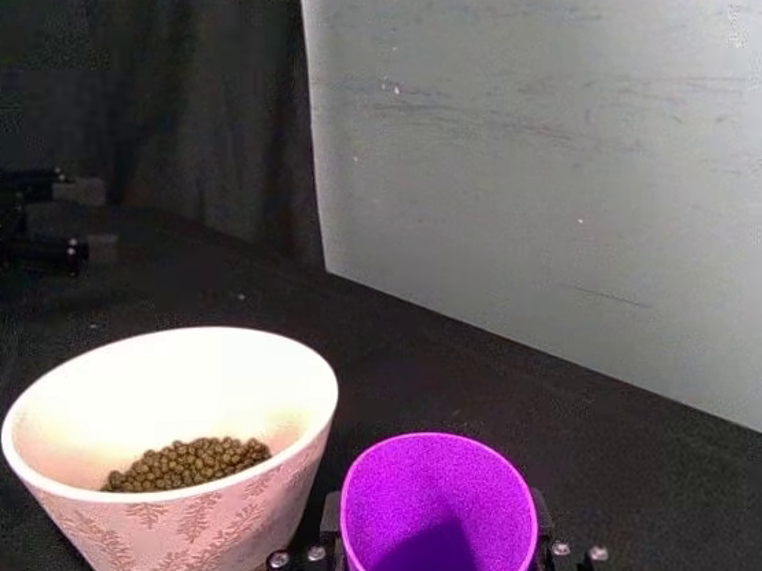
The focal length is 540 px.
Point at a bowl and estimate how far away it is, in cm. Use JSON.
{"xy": [142, 393], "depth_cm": 27.8}
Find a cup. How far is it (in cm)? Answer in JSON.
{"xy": [438, 514], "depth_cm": 16.5}
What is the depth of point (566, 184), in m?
0.700
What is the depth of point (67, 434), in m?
0.241
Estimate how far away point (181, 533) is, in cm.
18.8
